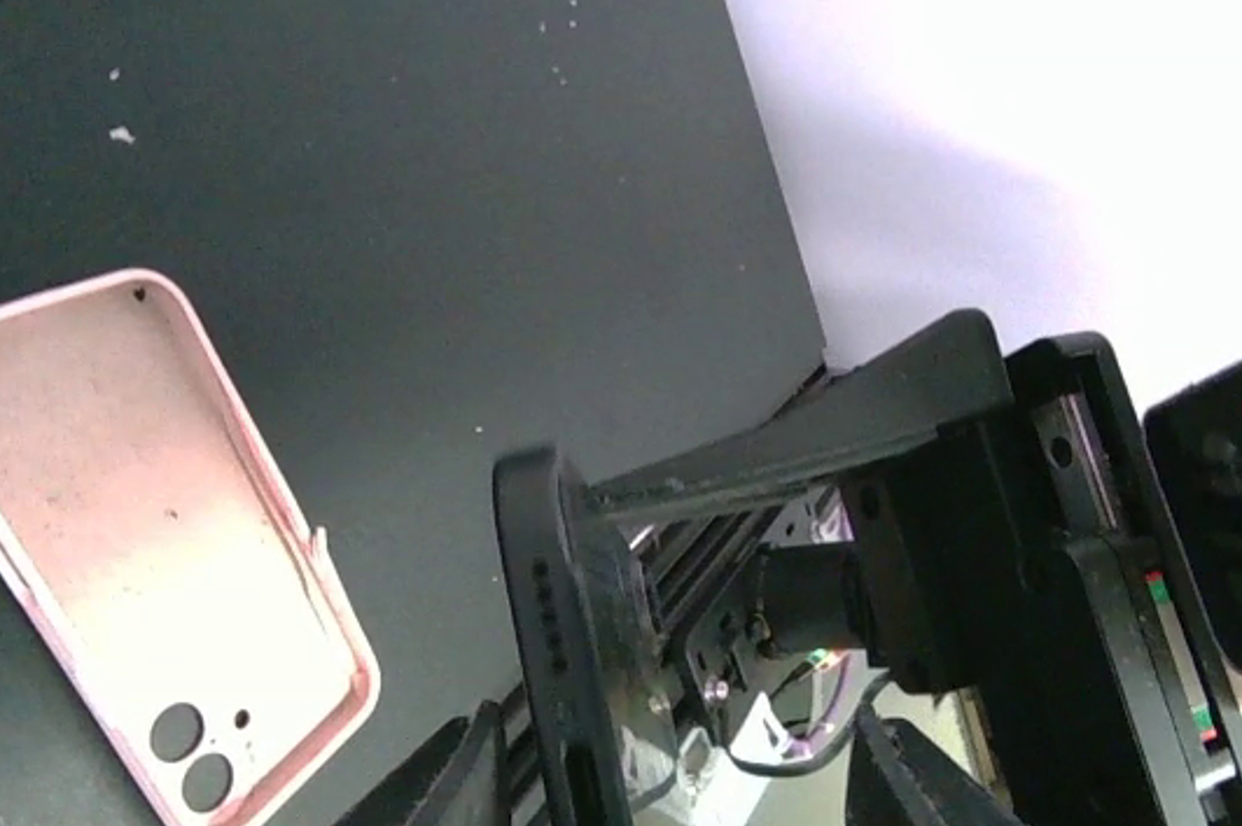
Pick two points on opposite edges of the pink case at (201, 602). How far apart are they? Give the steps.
True size ≈ 15.3 cm
Edge pixels: (6, 303), (314, 774)
Size in the image = √((314 - 6)² + (774 - 303)²) = 563 px
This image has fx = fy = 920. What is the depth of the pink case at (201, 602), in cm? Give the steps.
Depth = focal length × true size / size in the image = 920 × 15.3 / 563 = 25.0 cm
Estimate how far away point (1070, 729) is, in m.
0.167
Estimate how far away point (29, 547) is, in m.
0.222
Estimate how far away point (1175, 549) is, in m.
0.163
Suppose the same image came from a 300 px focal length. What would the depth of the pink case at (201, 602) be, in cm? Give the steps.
Depth = focal length × true size / size in the image = 300 × 15.3 / 563 = 8.2 cm
